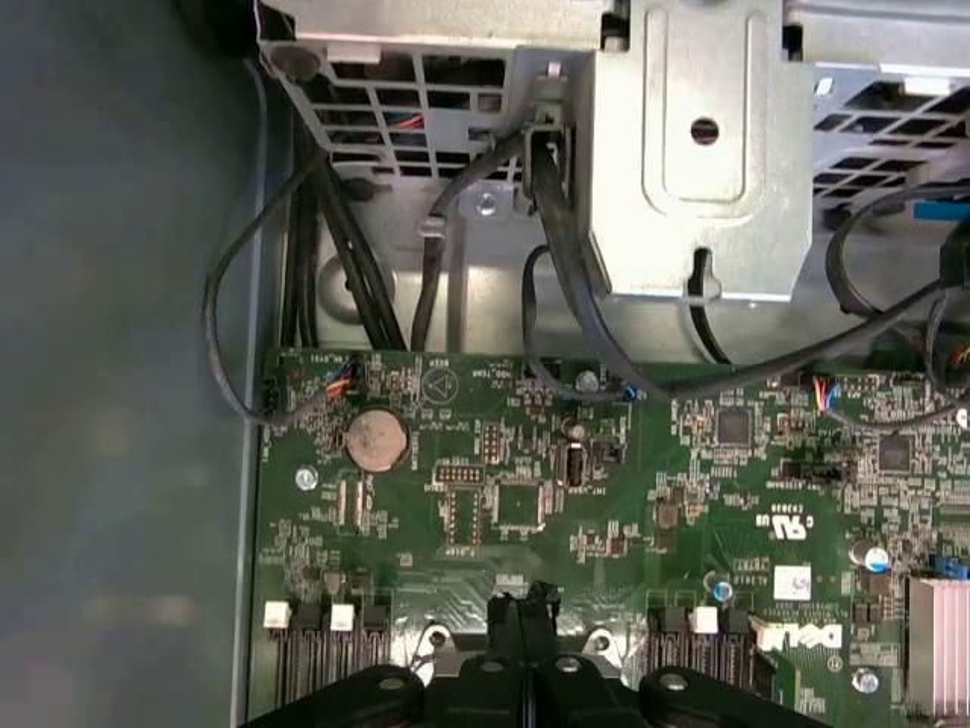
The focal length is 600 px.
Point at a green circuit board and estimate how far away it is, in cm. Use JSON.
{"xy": [638, 504], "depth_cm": 20.8}
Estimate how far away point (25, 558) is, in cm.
10.1
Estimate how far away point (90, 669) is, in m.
0.12
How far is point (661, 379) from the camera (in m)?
0.21
